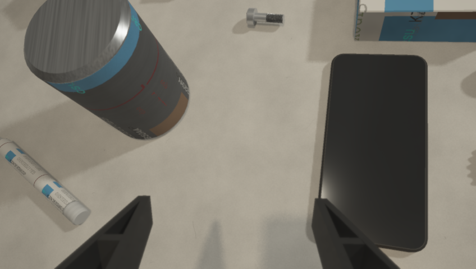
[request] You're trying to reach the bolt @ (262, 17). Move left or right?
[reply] right
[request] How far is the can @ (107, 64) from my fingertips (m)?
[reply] 0.127 metres
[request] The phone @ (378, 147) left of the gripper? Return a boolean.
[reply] false
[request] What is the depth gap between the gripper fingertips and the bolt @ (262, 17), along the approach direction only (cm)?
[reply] 21.5 centimetres
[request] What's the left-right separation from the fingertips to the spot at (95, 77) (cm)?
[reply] left 8.2 centimetres
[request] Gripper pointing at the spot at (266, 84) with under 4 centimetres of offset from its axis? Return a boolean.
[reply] true
